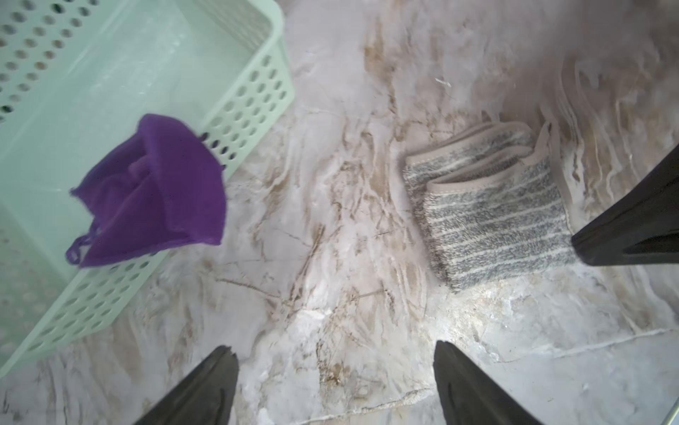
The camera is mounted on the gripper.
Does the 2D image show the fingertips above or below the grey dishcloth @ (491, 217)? In the 2D image, the fingertips are below the grey dishcloth @ (491, 217).
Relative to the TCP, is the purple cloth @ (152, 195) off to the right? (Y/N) N
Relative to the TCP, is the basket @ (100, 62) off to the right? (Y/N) N
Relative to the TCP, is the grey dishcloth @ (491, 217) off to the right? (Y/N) Y
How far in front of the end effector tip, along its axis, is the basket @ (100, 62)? About 25.6cm along the axis.
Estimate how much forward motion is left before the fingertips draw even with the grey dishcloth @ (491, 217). Looks like 12.1cm.
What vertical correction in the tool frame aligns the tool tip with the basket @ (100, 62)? Move 11.4cm up.
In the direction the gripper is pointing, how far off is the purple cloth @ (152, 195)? Roughly 9.9cm.
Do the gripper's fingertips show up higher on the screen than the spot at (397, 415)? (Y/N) Y.
